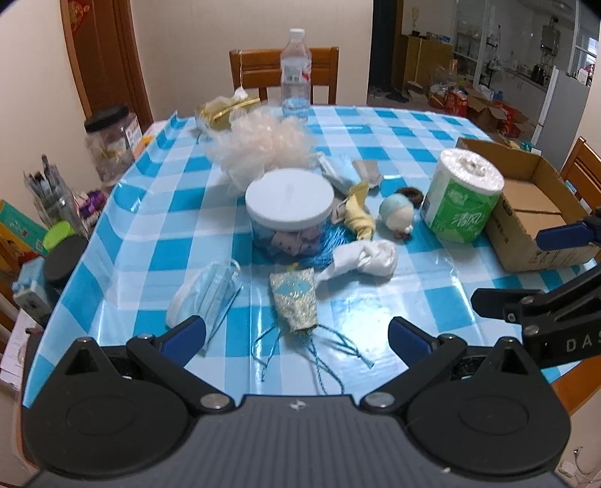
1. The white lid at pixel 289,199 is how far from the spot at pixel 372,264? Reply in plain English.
It comes to 114 millimeters.
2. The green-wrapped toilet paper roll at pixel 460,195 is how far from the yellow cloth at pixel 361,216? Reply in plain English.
It comes to 131 millimeters.
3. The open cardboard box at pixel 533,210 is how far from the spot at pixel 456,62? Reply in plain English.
It comes to 4062 millimeters.
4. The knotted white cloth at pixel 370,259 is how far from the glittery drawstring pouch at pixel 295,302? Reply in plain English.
It comes to 98 millimeters.
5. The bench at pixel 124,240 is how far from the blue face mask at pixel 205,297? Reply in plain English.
It comes to 196 millimeters.
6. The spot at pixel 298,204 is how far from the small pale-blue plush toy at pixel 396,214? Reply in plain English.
It comes to 132 millimeters.
